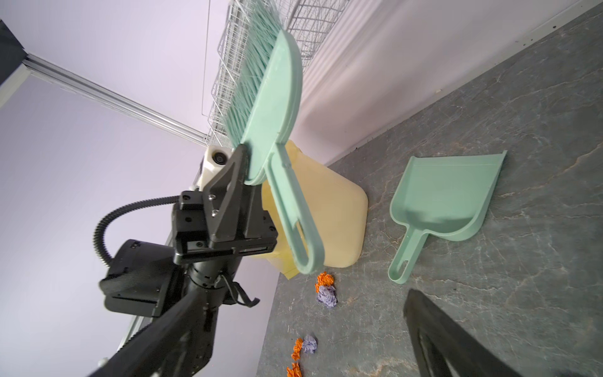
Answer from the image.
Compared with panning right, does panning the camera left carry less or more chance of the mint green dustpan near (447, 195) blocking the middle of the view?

less

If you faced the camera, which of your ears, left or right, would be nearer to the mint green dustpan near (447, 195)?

left

